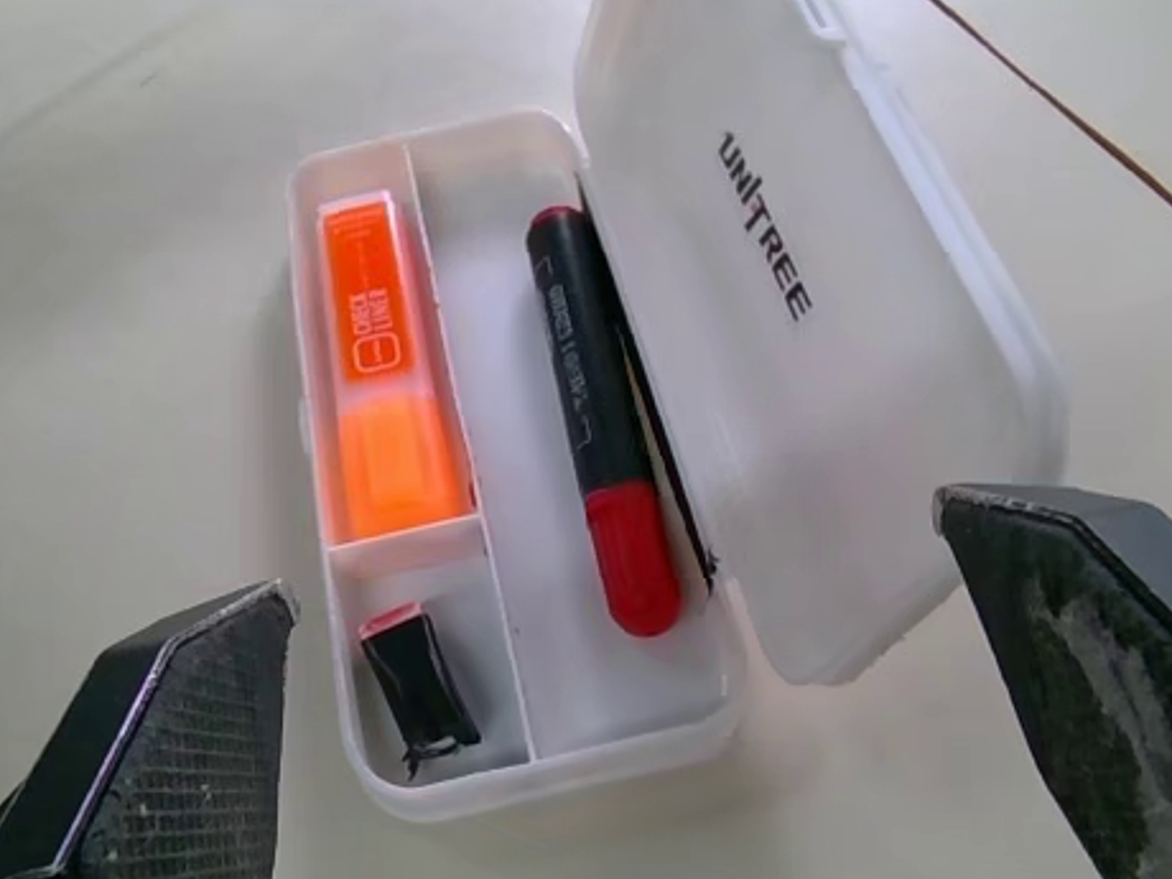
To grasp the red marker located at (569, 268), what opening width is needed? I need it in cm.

1.7 centimetres

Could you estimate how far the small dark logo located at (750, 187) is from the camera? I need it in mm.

215 millimetres

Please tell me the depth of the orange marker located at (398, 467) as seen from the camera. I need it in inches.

9.3 inches

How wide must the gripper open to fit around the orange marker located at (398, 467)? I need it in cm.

2.4 centimetres

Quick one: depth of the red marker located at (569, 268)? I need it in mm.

261 millimetres

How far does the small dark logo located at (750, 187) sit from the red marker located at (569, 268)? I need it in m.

0.059 metres

